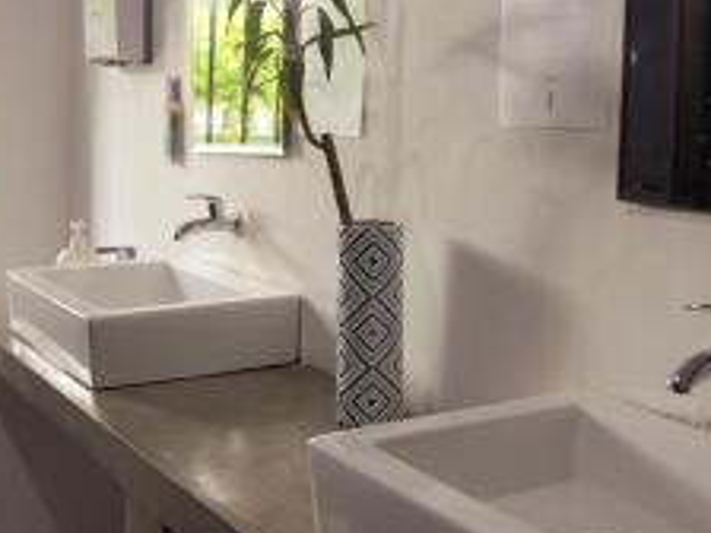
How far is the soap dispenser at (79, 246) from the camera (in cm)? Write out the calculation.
Edge pixels: (77, 219), (76, 266)
Real size ≈ 11.2 cm
Size in pixels = √((77 − 76)² + (266 − 219)²) = 47 px
Focal length ≈ 1150 px
Depth = focal length × real size ÷ size in pixels = 1150 × 11.2 ÷ 47 = 274.0 cm
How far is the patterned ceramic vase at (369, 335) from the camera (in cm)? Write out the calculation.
Edge pixels: (370, 219), (369, 424)
Real size ≈ 29.8 cm
Size in pixels = √((370 − 369)² + (424 − 219)²) = 205 px
Depth = focal length × real size ÷ size in pixels = 1150 × 29.8 ÷ 205 = 167.2 cm
